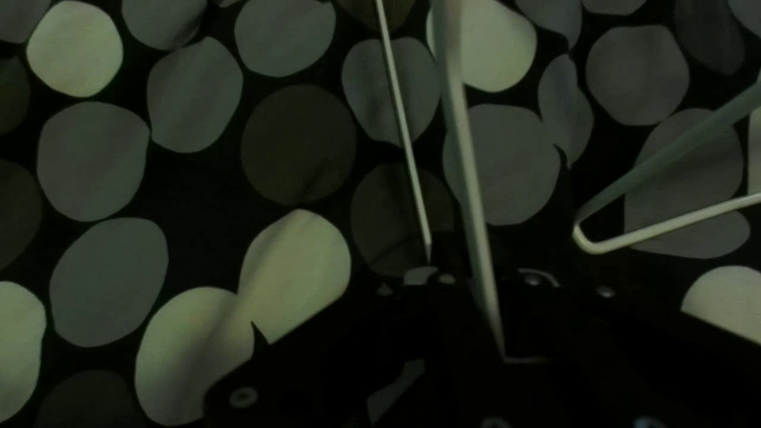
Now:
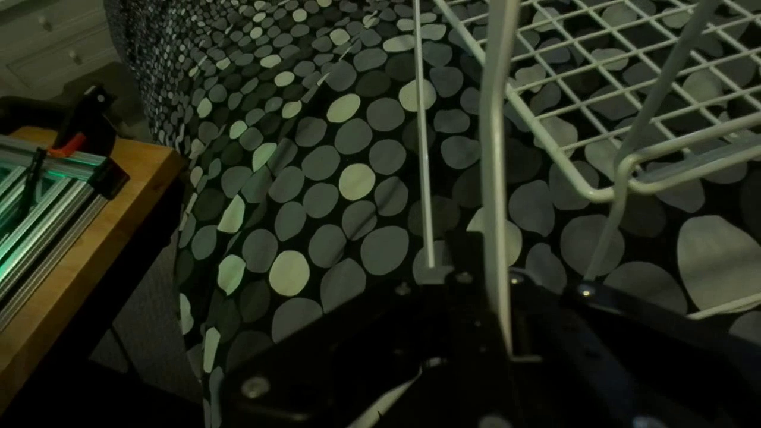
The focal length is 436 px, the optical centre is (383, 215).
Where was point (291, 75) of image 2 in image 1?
out of view
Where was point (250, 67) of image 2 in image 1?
out of view
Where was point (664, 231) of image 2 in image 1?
[741, 69]
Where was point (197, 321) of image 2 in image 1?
out of view
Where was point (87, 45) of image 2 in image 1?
out of view
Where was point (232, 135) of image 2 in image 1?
out of view
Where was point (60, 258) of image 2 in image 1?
out of view
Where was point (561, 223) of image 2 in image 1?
[591, 35]
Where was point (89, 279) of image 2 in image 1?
out of view
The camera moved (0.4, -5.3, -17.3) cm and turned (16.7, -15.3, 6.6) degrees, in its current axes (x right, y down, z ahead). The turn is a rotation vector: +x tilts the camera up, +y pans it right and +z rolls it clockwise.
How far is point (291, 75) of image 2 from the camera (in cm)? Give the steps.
Match in image 1: out of view, so can't triangulate
Depth by eye ≈ 57.4 cm
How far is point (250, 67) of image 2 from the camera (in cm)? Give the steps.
Match in image 1: out of view, so can't triangulate
Depth by eye ≈ 60.8 cm
